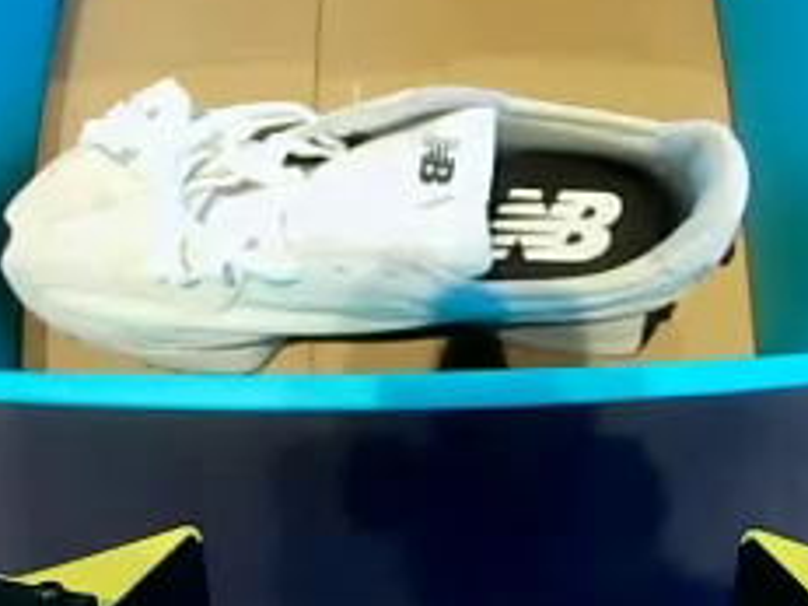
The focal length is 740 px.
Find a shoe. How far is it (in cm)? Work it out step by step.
Position in the image: (190, 239)
Edge pixels: (371, 335), (377, 104)
Size in pixels = sqrt((377 - 371)^2 + (335 - 104)^2) = 231 px
True size: about 7.6 cm
Depth = focal length * true size / size in pixels = 740 * 7.6 / 231 = 24.3 cm
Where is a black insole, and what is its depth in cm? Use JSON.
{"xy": [571, 218], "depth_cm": 28.8}
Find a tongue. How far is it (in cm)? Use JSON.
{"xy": [400, 194], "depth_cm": 21.7}
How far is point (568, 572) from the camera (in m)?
0.32
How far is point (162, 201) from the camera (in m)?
0.24
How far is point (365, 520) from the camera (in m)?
0.31
